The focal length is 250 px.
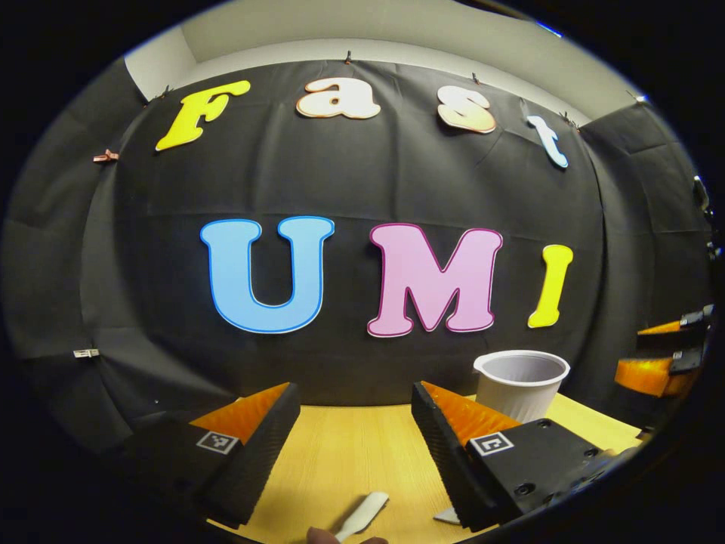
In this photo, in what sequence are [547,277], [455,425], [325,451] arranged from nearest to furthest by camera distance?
[455,425] → [325,451] → [547,277]

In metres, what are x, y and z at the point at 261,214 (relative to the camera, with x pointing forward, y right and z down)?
(0.420, -0.191, -0.124)

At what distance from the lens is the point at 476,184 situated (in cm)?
44.4

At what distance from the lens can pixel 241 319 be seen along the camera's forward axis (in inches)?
17.38

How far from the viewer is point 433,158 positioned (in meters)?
0.429

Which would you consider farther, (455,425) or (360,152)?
(360,152)

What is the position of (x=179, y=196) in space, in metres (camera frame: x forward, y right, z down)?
(0.396, -0.401, -0.195)

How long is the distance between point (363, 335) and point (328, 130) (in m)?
0.484

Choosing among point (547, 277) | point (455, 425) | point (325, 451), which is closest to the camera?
point (455, 425)

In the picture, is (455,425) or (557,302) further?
(557,302)

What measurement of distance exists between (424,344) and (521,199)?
1.469 ft

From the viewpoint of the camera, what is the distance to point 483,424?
0.070 metres

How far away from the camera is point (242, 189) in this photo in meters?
0.411

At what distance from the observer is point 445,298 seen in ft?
1.528

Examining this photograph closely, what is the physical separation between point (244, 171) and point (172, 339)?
479mm

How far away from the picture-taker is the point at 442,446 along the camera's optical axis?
6.5cm

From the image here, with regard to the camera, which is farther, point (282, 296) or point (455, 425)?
point (282, 296)

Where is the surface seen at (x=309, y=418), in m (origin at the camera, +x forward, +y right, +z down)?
(0.435, -0.115, 0.367)

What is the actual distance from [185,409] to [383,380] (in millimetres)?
598

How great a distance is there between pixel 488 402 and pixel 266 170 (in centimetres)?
66.6

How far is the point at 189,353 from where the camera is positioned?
0.449 m

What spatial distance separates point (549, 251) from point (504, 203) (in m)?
0.196

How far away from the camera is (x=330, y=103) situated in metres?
0.406
